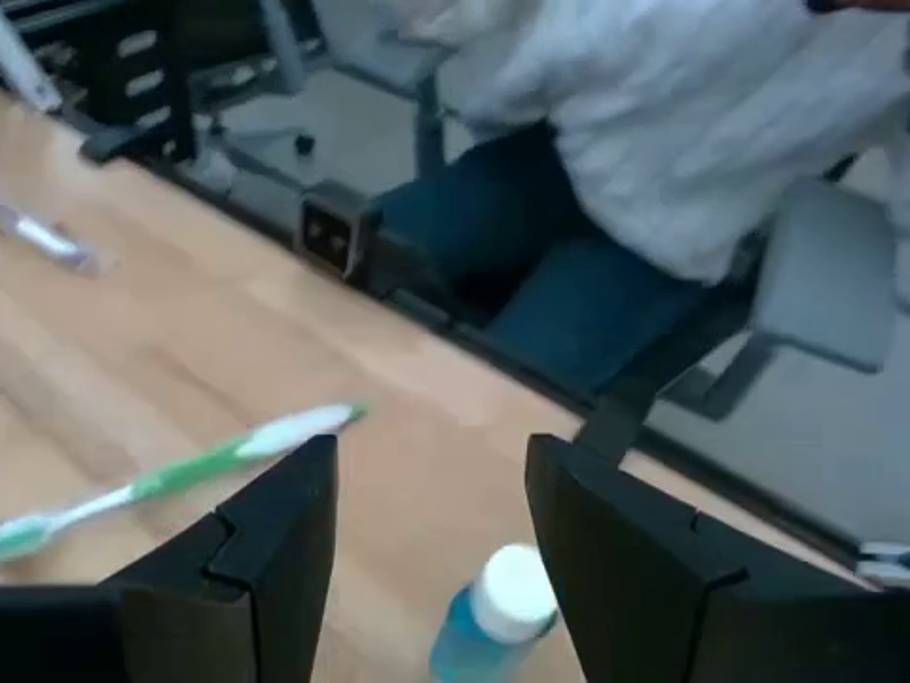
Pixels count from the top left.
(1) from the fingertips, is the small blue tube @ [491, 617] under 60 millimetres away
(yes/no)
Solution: No
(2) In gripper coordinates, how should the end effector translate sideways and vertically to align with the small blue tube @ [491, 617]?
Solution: Right: 24 millimetres / down: 78 millimetres
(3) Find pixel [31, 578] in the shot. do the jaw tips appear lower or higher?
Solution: Higher
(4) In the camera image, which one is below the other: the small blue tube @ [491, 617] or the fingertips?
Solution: The small blue tube @ [491, 617]
